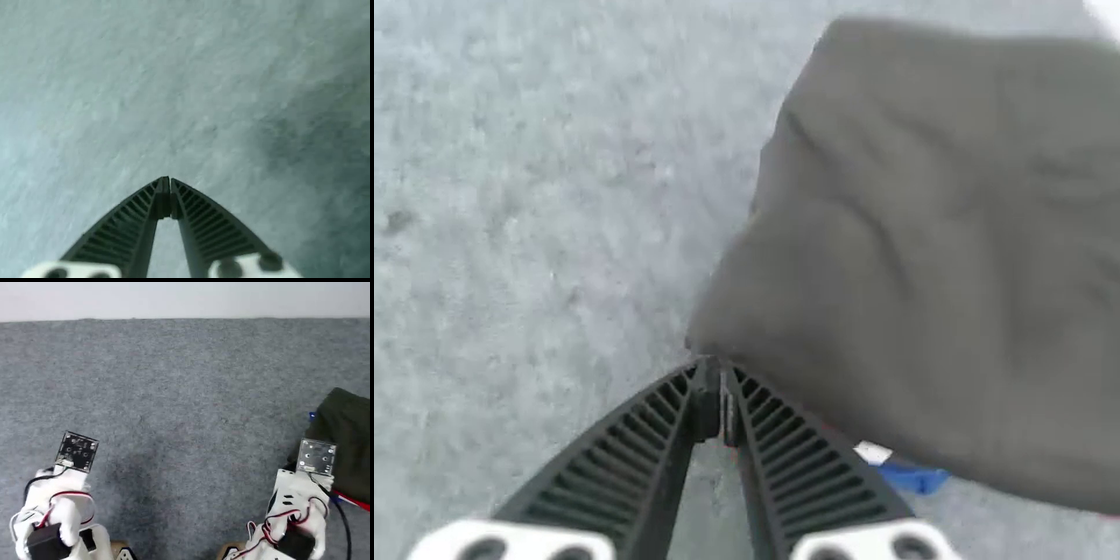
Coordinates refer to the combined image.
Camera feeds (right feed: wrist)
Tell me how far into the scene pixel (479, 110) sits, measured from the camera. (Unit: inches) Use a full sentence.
The distance between the lens and pixel (479, 110) is 10.3in.

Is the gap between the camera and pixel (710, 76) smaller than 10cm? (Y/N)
N

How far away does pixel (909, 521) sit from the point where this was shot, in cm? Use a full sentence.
From the viewpoint of this photo, pixel (909, 521) is 7.8cm away.

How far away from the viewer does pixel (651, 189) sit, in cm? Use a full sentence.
Pixel (651, 189) sits 25.9cm from the camera.

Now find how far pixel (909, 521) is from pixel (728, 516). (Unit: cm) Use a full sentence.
Pixel (909, 521) lies at a distance from pixel (728, 516) of about 13.6cm.

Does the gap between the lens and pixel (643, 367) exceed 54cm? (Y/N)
N

